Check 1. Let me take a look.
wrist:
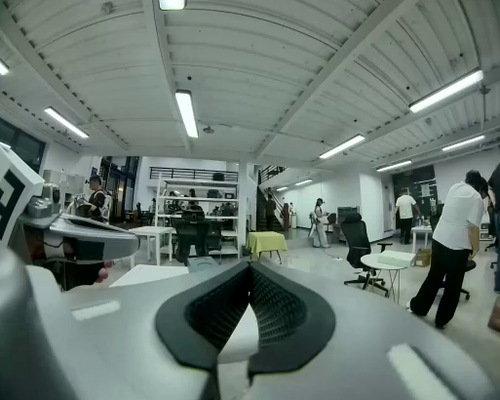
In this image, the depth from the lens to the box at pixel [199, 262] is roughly 0.80 metres.
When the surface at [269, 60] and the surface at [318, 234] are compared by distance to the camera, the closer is the surface at [269, 60].
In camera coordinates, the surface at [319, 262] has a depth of 3.10 metres.
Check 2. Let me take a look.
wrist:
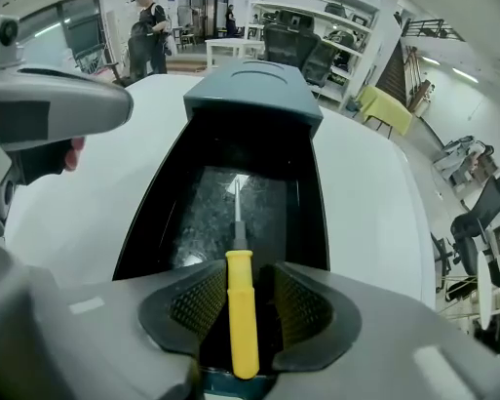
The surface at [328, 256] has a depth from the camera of 0.08 metres.
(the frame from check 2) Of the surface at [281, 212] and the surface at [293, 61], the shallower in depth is the surface at [281, 212].
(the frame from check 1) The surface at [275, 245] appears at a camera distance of 3.01 metres.
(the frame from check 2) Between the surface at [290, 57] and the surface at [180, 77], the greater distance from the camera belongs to the surface at [290, 57].
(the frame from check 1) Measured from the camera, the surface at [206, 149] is 3.98 metres away.
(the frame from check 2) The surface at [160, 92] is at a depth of 0.28 metres.
